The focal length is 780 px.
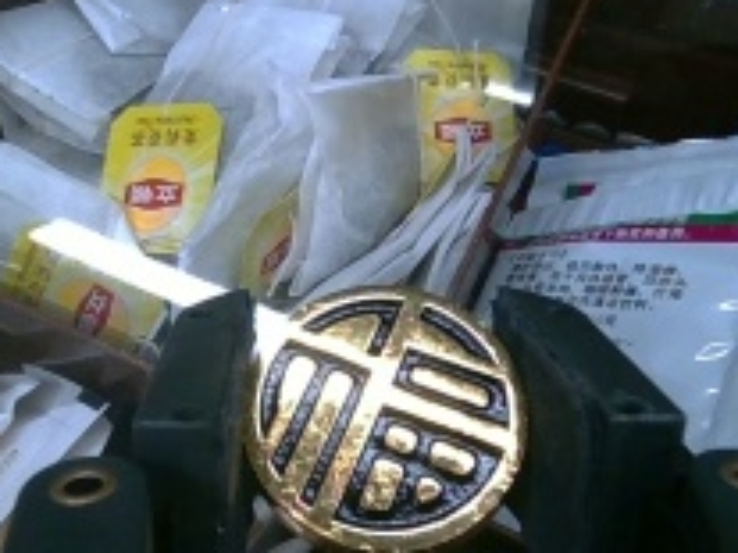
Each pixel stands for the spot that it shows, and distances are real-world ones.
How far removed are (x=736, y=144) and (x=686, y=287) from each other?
0.043m

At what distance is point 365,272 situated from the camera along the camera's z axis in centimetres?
14.4

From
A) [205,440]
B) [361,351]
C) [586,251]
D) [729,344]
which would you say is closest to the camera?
[205,440]

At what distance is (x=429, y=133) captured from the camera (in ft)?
0.528

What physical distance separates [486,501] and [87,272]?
0.320 ft

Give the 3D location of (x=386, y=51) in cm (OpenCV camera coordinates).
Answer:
(0.4, -5.0, 17.4)

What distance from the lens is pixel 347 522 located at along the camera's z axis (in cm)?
8.0

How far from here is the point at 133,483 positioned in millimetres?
65

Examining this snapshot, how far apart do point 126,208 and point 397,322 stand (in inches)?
3.35

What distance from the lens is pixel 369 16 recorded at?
0.174 metres

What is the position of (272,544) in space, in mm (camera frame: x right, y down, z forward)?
(-15, 40, 114)

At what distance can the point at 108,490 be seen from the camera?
65 millimetres

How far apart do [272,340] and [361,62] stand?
0.093m

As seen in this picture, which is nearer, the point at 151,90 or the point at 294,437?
the point at 294,437

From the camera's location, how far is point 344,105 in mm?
153

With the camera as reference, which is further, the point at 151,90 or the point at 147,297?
the point at 151,90

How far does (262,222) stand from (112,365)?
38 mm

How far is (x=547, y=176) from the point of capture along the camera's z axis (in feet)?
0.649

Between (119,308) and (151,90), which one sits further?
(151,90)

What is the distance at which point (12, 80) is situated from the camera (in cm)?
16.5

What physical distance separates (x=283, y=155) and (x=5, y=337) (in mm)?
64

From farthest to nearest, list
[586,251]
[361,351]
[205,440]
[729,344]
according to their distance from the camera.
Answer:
[586,251]
[729,344]
[361,351]
[205,440]

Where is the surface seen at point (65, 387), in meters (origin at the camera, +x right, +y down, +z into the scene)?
(-0.058, 0.021, 0.143)
